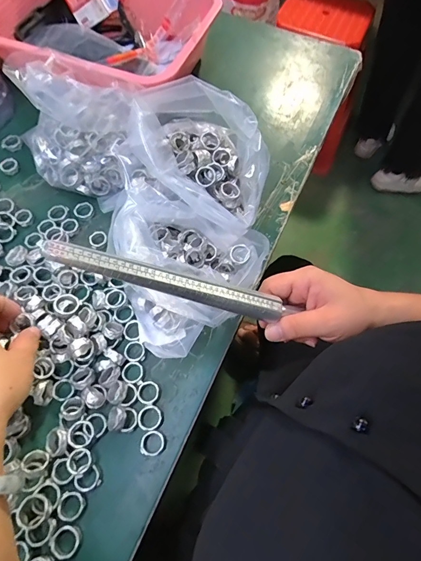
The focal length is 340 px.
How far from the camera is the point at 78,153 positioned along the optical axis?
415mm

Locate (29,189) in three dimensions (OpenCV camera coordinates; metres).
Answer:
(-0.223, -0.113, 0.446)

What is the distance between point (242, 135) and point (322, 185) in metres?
1.046

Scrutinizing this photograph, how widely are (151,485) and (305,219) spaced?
1106 mm

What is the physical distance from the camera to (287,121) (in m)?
0.480

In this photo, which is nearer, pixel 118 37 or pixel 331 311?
pixel 331 311

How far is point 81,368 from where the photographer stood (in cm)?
34.8

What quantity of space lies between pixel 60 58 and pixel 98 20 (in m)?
0.169

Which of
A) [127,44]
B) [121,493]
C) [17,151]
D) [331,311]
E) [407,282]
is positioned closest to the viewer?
[331,311]

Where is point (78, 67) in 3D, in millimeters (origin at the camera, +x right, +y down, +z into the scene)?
(-155, -255, 419)

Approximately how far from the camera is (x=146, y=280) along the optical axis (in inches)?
8.89

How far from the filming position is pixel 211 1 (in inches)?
18.44

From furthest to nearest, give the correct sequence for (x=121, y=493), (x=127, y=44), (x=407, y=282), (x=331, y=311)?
1. (x=407, y=282)
2. (x=127, y=44)
3. (x=121, y=493)
4. (x=331, y=311)

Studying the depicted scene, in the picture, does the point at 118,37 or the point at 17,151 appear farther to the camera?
the point at 118,37

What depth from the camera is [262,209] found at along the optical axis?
1.384ft

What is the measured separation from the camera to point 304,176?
0.438 m

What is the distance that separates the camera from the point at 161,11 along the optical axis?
1.647ft

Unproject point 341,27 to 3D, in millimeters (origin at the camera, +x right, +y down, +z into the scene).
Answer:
(382, -736, 950)

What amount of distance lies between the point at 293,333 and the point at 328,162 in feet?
3.927

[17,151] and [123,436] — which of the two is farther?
[17,151]

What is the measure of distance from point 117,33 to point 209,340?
0.512 m

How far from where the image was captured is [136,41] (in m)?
0.518

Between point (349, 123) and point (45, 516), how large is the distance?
135.2cm
